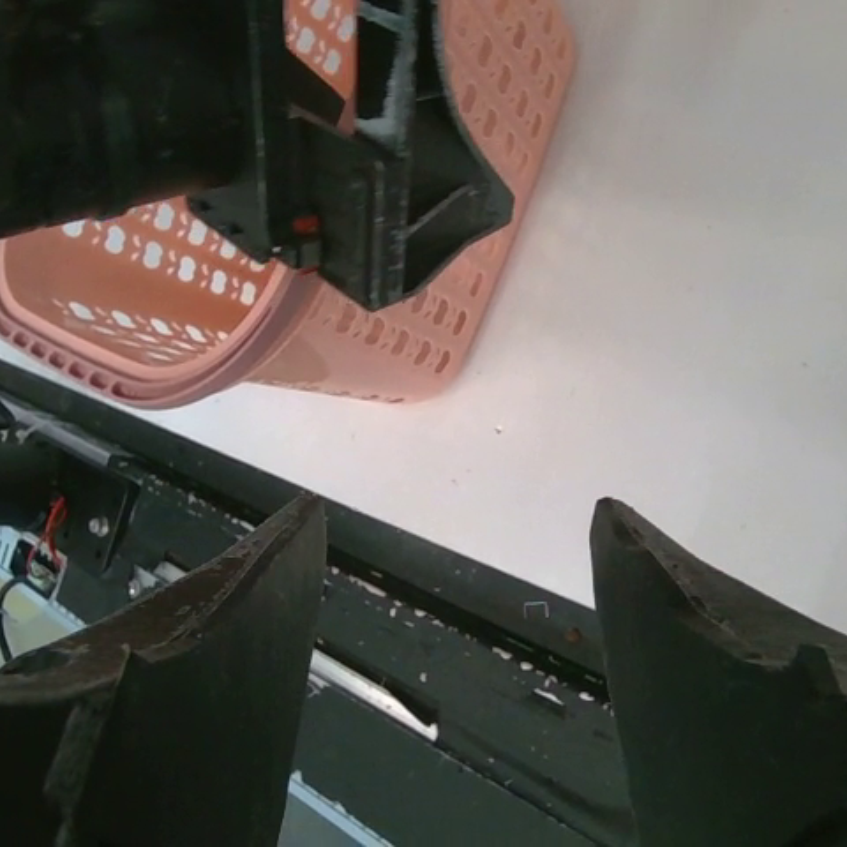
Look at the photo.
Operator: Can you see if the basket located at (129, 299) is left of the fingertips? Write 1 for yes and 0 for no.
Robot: 1
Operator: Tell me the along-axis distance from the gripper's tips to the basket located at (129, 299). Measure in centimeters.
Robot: 22.6 cm or so.
